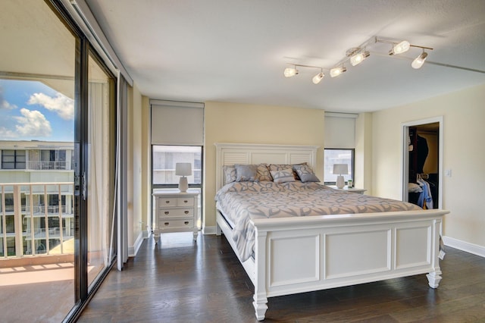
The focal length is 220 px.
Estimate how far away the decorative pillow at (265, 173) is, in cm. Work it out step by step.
Edges: (261, 163), (266, 180)
Physical span ≈ 30.2 cm
Apparent span = √((266 - 261)² + (180 - 163)²) = 18 px
Depth = focal length · physical span / apparent span = 220 · 30.2 / 18 = 369.1 cm
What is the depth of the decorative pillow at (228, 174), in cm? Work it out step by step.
Edges: (229, 164), (229, 183)
Physical span ≈ 30.9 cm
Apparent span = 183 - 164 = 19 px
Depth = focal length · physical span / apparent span = 220 · 30.9 / 19 = 357.8 cm
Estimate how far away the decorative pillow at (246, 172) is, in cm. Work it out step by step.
Edges: (235, 173), (257, 173)
Physical span ≈ 34.8 cm
Apparent span = 257 - 235 = 22 px
Depth = focal length · physical span / apparent span = 220 · 34.8 / 22 = 348.0 cm
